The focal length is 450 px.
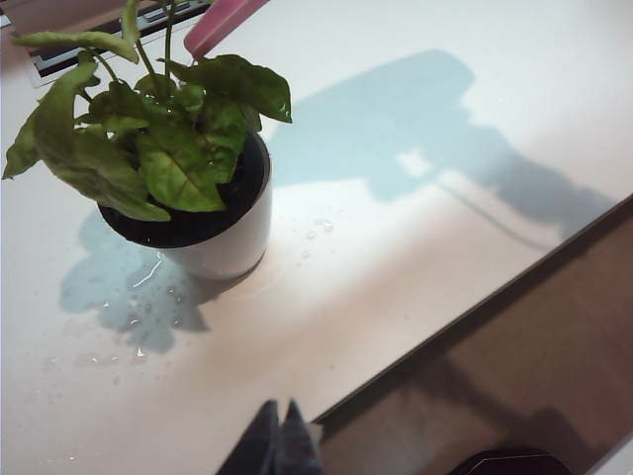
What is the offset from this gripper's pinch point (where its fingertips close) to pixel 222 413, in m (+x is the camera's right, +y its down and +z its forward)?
(-0.080, 0.114, 0.298)

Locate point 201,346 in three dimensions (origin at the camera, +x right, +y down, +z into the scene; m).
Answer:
(-0.116, 0.102, 0.423)

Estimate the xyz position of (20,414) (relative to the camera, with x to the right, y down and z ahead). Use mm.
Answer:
(-267, 154, 393)

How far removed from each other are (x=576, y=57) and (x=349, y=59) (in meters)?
0.312

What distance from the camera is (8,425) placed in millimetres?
389

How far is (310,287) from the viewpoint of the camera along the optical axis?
452 millimetres

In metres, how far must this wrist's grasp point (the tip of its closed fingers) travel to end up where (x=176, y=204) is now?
0.188

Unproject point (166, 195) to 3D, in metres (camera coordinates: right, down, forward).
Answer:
(-0.091, -0.025, 0.257)

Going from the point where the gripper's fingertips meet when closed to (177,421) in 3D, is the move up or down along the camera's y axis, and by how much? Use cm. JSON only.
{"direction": "down", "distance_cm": 12.0}

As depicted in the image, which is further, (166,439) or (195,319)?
(195,319)

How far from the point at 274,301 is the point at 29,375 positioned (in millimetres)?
231

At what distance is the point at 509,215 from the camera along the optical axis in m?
0.493

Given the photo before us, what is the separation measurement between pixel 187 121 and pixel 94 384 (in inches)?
10.57

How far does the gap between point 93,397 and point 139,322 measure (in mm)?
75

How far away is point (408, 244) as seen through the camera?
47.5 centimetres

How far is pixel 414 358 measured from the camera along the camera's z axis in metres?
0.532

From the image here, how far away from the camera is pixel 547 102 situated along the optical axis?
57.9 centimetres

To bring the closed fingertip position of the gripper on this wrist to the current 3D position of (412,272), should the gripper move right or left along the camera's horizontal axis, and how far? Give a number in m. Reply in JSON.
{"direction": "right", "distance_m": 0.099}

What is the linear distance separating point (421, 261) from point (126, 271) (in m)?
0.305

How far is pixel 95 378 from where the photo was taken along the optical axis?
1.342 feet

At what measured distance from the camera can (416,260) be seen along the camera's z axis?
46.6 cm

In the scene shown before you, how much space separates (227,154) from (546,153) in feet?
1.365

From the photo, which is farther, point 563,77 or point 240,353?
point 563,77

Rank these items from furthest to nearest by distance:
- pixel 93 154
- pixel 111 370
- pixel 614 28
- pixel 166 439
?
pixel 614 28
pixel 111 370
pixel 166 439
pixel 93 154

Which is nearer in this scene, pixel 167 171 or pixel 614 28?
pixel 167 171

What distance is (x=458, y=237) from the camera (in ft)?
1.574

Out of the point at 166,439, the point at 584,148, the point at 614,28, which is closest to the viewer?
the point at 166,439
